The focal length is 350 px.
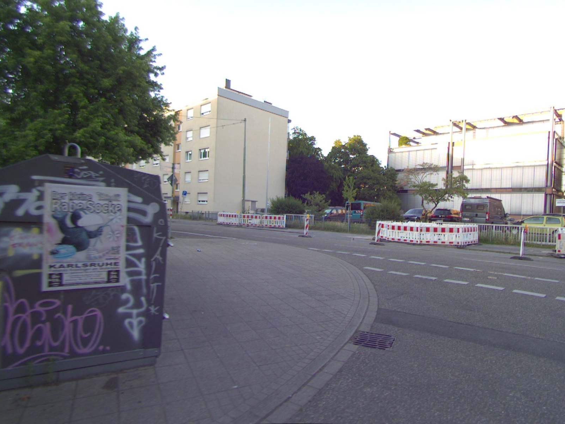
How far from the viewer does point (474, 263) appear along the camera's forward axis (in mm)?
9616

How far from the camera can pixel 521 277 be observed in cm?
756

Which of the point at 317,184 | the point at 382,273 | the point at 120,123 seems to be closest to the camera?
the point at 382,273

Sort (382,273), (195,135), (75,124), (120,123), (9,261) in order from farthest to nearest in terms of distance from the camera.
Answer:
(195,135)
(120,123)
(75,124)
(382,273)
(9,261)

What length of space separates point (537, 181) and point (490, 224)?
36.9m

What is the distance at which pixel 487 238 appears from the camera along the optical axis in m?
20.4

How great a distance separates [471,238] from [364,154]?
44528 mm

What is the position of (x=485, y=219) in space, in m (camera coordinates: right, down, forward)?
(14.54, 0.49, 24.27)

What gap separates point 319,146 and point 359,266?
52908 mm

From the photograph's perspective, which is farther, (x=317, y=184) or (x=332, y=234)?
(x=317, y=184)

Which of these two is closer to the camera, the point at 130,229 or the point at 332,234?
the point at 130,229

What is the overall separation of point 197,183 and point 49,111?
103 ft

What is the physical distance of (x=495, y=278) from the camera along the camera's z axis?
7.28 metres

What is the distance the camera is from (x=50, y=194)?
2.85 m

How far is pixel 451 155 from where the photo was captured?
58.0 m

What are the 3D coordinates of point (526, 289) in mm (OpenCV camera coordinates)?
(4585, 1408, 6313)

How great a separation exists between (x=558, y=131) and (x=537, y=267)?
182 feet

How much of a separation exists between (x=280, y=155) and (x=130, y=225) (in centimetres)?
4915

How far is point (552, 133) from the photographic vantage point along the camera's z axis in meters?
47.9

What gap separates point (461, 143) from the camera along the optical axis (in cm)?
5634

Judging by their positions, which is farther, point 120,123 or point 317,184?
point 317,184

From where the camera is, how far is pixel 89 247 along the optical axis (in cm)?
301

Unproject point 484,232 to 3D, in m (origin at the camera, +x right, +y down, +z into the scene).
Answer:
(12.40, 1.19, 20.71)
